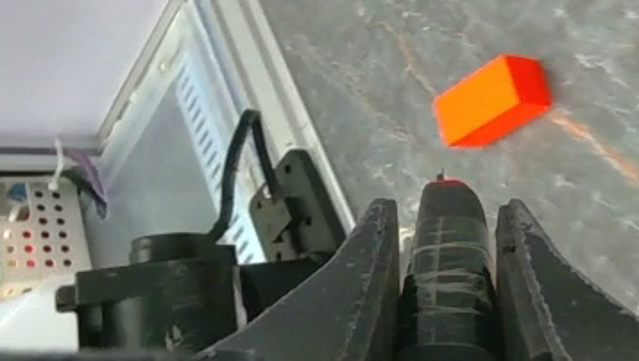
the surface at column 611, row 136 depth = 32 cm.
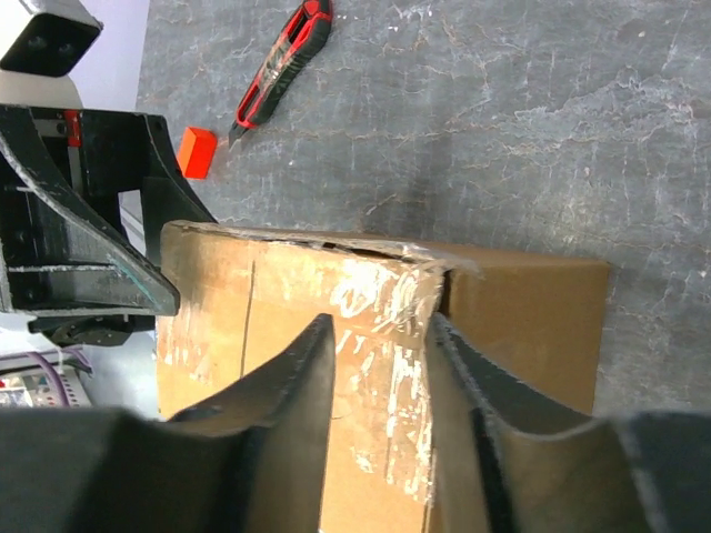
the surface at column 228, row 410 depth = 8 cm.
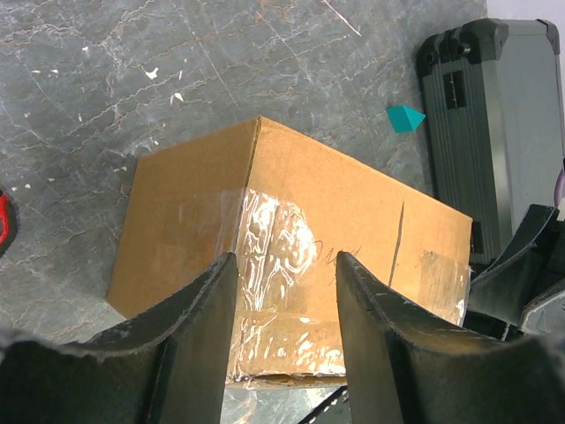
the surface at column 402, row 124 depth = 46 cm.
